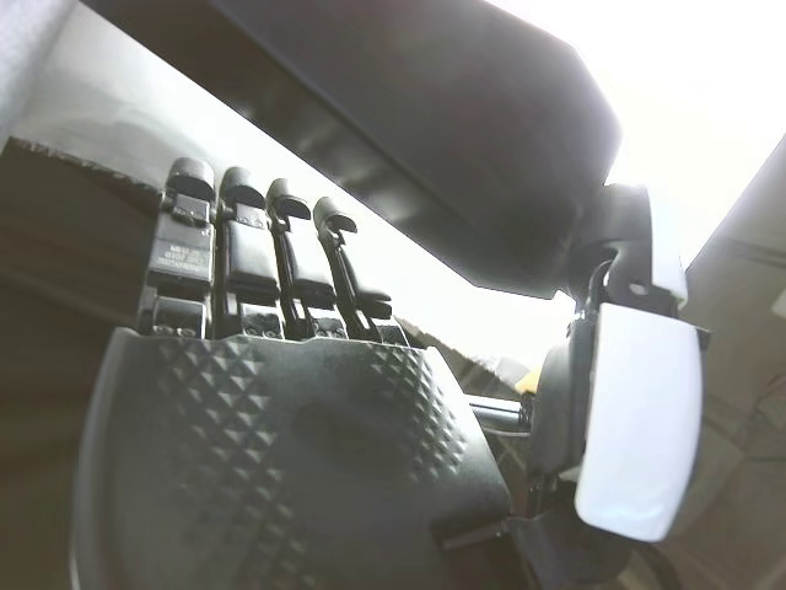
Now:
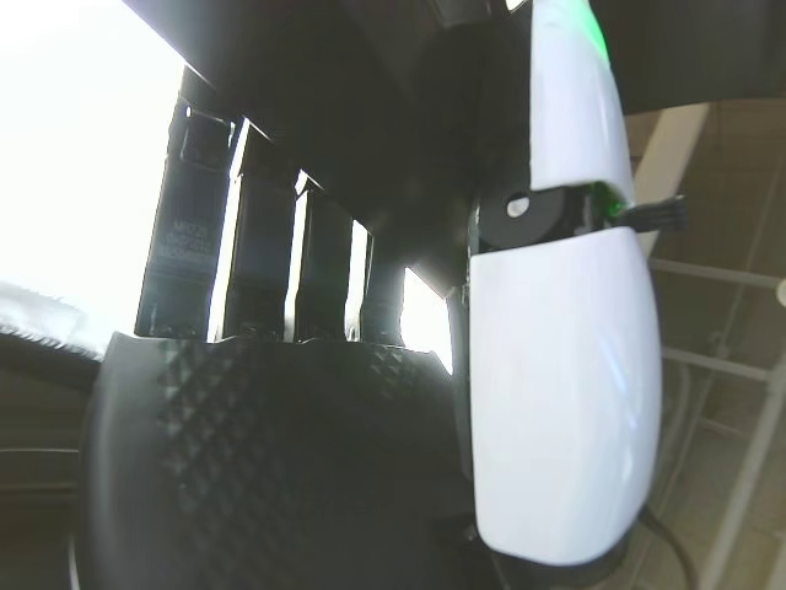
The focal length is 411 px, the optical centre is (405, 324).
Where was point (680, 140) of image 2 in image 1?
out of view
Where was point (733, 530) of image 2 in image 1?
out of view
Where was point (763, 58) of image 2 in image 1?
out of view
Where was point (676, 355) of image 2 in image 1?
out of view
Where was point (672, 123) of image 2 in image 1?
out of view
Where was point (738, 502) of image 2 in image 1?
out of view
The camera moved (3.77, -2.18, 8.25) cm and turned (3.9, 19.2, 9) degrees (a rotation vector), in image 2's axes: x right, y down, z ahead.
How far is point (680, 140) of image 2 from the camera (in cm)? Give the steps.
Match in image 1: out of view, so can't triangulate
Estimated depth ≈ 214.1 cm
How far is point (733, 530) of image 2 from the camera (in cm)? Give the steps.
Match in image 1: out of view, so can't triangulate
Estimated depth ≈ 166.4 cm
